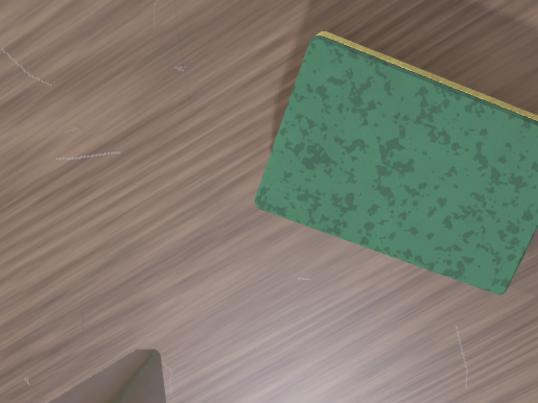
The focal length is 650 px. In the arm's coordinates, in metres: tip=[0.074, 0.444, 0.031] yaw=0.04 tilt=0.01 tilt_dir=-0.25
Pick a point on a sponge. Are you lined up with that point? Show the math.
Sponge: at (413, 164)
Where the gripper would land: (369, 202)
Offset right in the picture ≈ 0.015 m
Offset up in the picture ≈ 0.012 m
Picture right, in the arm's axes = (cos(yaw), sin(yaw)) = (cos(0.04), sin(0.04)) = (0.999, 0.040)
Picture up, in the arm's axes = (-sin(yaw), cos(yaw)) = (-0.040, 0.999)
Move = offset right × picture right + offset up × picture up = 0.015 × (0.999, 0.040) + 0.012 × (-0.040, 0.999) = (0.015, 0.013) m
Goal = tip + move = (0.074, 0.444) + (0.015, 0.013) = (0.089, 0.457) m
Length of the move = √(0.015² + 0.013²) = 0.01985 m
Lined up (within 0.02 m)? 0.01985 < 0.02, so yes
